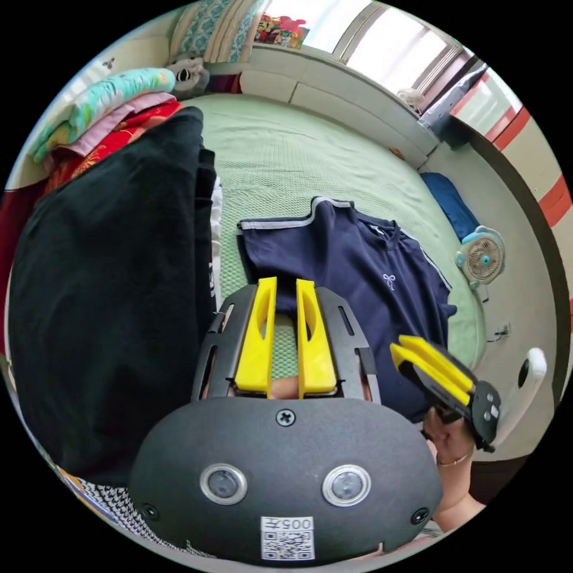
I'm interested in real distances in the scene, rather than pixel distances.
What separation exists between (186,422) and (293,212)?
1.294ft

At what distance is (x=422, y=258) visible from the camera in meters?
0.444

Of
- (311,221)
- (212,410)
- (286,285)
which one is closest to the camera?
(212,410)

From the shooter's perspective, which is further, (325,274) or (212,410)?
(325,274)

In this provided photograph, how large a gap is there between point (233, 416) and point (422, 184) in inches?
72.23

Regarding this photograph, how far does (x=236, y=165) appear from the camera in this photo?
0.372 m

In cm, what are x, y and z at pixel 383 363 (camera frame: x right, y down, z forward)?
(21.1, 16.1, 32.2)

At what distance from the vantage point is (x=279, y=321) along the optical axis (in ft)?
0.894

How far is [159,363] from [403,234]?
0.658m

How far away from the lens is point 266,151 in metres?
0.434

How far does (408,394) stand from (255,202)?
0.598m

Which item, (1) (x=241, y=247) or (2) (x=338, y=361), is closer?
(2) (x=338, y=361)

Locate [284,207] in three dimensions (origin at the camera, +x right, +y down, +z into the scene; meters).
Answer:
(-0.011, -0.193, 0.358)

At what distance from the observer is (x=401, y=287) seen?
39.9 centimetres

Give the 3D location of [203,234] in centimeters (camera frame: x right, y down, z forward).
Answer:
(-8.3, -5.5, 14.5)

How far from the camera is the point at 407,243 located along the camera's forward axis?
1.509ft

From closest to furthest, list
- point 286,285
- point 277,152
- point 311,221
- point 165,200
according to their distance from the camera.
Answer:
1. point 165,200
2. point 286,285
3. point 311,221
4. point 277,152

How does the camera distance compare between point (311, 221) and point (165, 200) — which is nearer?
point (165, 200)

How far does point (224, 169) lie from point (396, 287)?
554 mm

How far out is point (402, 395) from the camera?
12.24 inches

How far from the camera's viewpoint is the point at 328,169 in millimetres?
495

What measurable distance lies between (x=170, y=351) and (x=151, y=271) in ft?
0.211

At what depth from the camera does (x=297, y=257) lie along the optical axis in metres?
0.319
